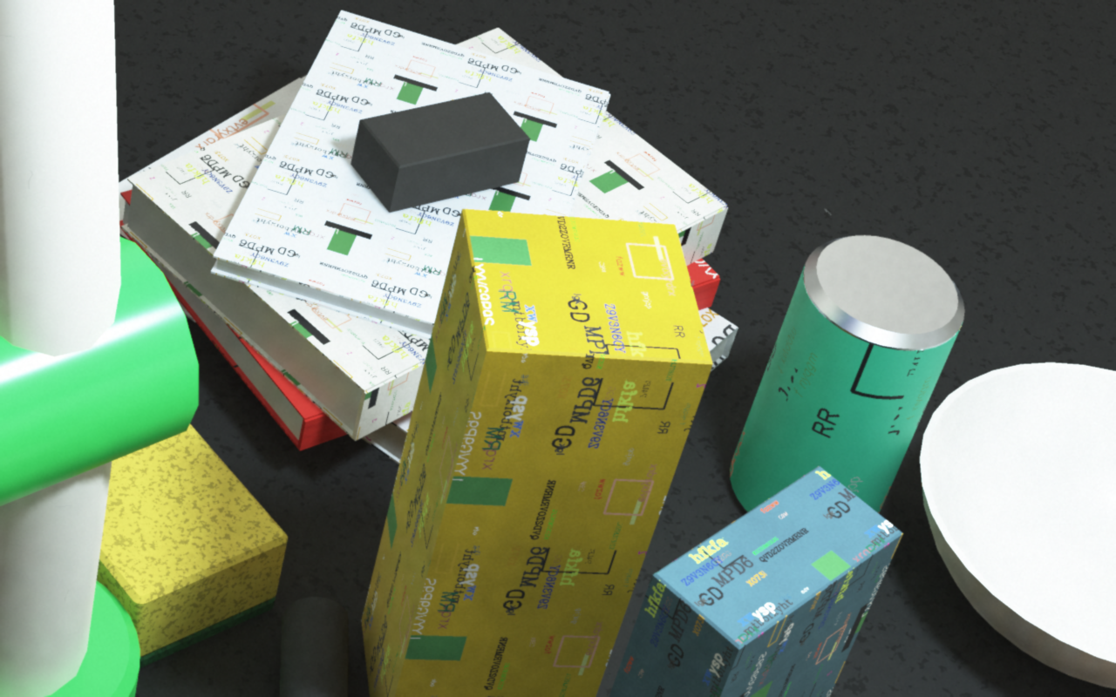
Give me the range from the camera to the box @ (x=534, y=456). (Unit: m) 0.793 m
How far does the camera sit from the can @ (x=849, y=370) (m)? 0.956 m
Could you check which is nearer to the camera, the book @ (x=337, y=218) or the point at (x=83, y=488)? the point at (x=83, y=488)
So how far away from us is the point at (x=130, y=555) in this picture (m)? 0.888 m
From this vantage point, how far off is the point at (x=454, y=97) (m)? 1.079 m
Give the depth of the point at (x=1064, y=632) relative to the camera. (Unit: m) 1.014 m
